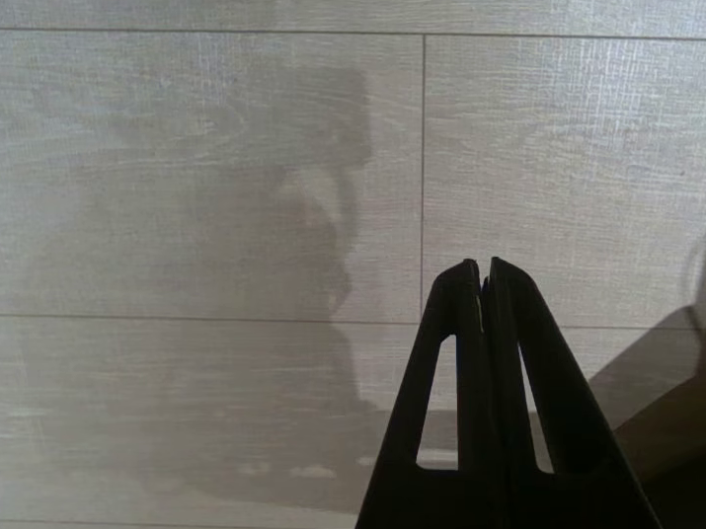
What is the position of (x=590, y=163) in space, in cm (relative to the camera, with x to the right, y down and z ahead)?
(15.6, -6.6, 41.1)

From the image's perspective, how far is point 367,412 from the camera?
49.7 cm

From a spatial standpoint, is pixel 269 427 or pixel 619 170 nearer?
pixel 619 170

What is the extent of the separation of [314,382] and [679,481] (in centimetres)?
28.8

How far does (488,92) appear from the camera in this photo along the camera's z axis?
0.41 metres

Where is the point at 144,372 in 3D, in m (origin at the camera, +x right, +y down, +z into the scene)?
(-0.158, 0.084, 0.512)

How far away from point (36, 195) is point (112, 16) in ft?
0.45

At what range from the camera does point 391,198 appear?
0.44 metres

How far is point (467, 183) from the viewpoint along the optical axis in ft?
1.40

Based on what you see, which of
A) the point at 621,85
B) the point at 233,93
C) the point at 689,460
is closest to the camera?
the point at 621,85

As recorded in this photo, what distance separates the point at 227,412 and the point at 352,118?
9.76 inches

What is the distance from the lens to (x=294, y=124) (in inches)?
16.92

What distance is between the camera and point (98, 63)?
0.43m

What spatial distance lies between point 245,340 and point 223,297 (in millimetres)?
36

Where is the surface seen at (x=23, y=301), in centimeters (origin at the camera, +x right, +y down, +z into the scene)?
(-24.1, 2.8, 50.5)

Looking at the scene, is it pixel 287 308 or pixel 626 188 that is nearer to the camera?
pixel 626 188

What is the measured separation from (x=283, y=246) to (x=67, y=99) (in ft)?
0.54

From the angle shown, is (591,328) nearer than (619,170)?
No

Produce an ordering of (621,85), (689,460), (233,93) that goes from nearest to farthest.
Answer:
(621,85), (233,93), (689,460)

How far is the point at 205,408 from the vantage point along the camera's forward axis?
1.694 ft

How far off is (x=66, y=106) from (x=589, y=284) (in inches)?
14.51

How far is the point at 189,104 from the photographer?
43.5cm

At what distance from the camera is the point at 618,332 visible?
0.45 metres
